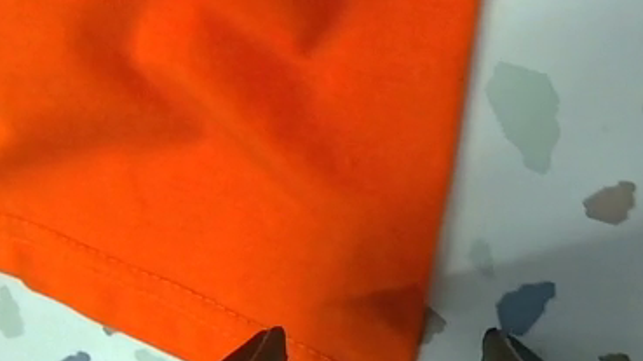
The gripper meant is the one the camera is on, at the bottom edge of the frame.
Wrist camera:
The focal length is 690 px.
Q1. What's the lateral misalignment of the orange cloth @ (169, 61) relative to the jaws, in inches?
A1. left 1.7

Q2. how far in front of the tool tip is the orange cloth, along the approach
Answer in inches.
A2. 1.6

